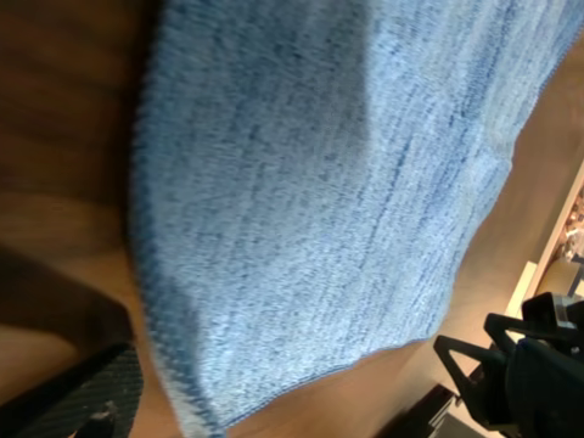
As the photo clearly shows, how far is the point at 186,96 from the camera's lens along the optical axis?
8.9 centimetres

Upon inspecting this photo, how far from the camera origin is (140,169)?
0.288ft

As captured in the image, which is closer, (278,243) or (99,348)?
(99,348)

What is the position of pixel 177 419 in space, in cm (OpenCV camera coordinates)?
(-3.7, 6.5, 12.9)

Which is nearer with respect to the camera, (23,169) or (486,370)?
(23,169)

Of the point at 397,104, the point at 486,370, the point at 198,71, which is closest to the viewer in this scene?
the point at 198,71

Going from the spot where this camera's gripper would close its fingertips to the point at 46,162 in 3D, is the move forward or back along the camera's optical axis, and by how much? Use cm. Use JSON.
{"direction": "back", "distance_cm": 1.9}

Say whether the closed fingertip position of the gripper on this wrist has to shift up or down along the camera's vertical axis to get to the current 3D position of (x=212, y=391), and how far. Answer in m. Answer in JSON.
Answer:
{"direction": "down", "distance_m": 0.025}

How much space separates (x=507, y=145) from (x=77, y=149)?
301mm

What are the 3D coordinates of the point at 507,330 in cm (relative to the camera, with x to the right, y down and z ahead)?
(16.3, 8.4, 28.6)

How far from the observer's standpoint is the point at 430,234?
24.3cm

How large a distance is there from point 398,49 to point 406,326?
0.653 ft

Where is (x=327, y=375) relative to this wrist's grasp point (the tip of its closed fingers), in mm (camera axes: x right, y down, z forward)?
(14, 49, 114)

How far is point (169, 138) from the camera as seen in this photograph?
0.295 feet

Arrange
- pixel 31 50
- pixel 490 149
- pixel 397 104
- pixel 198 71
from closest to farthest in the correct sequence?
1. pixel 31 50
2. pixel 198 71
3. pixel 397 104
4. pixel 490 149

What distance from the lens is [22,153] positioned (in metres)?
0.072

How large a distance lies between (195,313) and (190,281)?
12mm

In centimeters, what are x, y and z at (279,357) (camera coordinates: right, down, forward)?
(-0.5, 5.6, 16.1)

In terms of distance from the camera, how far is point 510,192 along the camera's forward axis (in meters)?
0.381

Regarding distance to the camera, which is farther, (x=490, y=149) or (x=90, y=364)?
(x=490, y=149)

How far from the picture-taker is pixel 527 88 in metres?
0.278

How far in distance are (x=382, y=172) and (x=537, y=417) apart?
0.376ft

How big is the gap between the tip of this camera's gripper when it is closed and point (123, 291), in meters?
0.049

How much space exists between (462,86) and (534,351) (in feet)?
0.524

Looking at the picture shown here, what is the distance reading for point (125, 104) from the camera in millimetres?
82

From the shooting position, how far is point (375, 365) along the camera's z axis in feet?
0.867

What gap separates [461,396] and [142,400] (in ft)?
1.026
